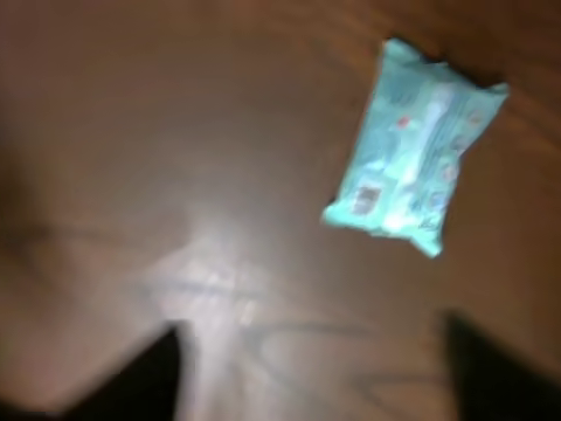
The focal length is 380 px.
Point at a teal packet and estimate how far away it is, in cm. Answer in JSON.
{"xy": [430, 112], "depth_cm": 26.1}
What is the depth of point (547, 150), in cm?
26.5
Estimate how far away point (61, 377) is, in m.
0.327
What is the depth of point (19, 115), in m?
0.278
